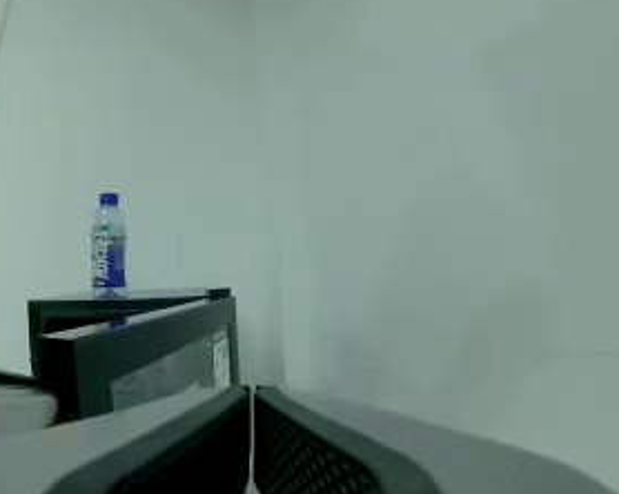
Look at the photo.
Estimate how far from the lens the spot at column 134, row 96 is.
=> Roughly 94.0 cm.
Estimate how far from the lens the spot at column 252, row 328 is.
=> Roughly 108.6 cm.
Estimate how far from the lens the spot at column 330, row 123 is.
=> Roughly 91.0 cm.
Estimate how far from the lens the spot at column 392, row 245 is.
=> Roughly 75.0 cm.
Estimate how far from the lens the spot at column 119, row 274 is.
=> Roughly 58.5 cm.
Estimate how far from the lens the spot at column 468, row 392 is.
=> Roughly 59.5 cm.
